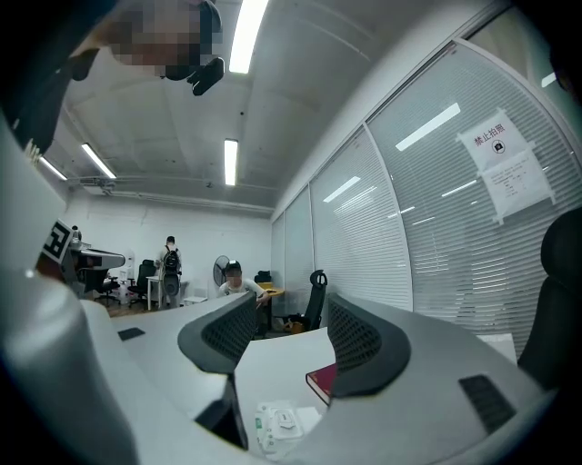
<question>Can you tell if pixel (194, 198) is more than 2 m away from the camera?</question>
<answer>Yep</answer>
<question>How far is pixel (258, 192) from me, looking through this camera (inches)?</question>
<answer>152.0 in</answer>
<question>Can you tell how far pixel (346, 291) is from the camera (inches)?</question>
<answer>42.9 in</answer>
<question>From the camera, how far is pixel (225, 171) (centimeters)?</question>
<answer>221.3 cm</answer>
